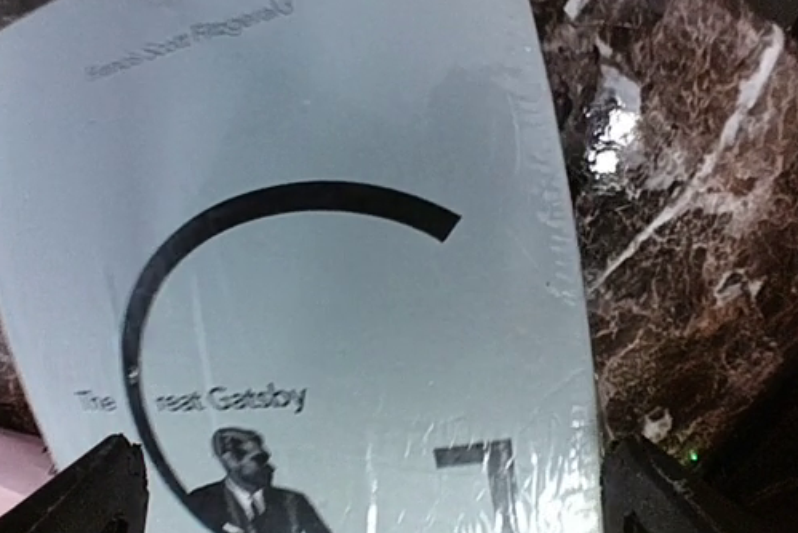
Query: my fingertips and the small glare at (611, 124), less than 22 cm apart? Answer yes or no.
Result: Yes
Query: Sideways move to line up with the pale paperback at (309, 213), please. Reply in plain English.
Result: Maybe 1.2 cm left.
Query: Is it an upward or downward move in the gripper's image to point at the pale paperback at (309, 213)? Reply in plain English.
Result: Up in the wrist-cam view.
